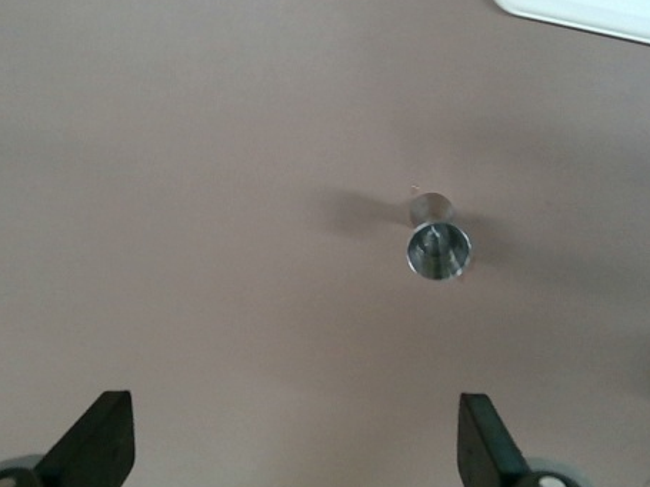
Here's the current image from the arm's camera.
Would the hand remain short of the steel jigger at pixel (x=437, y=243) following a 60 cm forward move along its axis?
No.
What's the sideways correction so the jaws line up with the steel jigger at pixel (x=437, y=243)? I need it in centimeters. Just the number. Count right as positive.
9
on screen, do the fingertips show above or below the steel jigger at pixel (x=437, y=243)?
Below.
